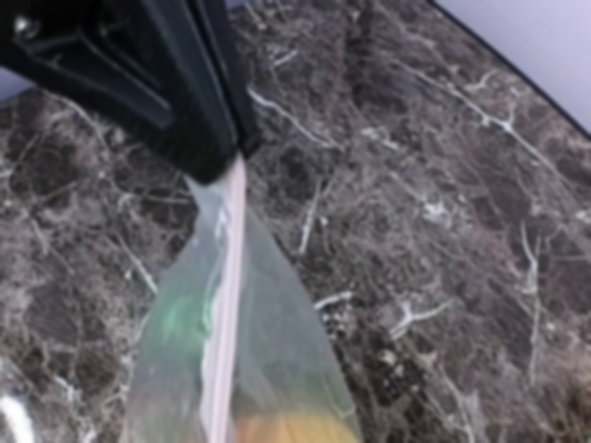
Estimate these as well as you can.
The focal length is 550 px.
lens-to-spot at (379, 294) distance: 18.9 in.
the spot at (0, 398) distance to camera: 15.8 in.
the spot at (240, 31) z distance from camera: 26.6 in.
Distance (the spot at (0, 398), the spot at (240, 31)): 20.3 in.
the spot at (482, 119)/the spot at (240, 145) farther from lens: The spot at (482, 119).
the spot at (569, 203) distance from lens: 21.5 in.
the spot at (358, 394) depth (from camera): 16.9 in.
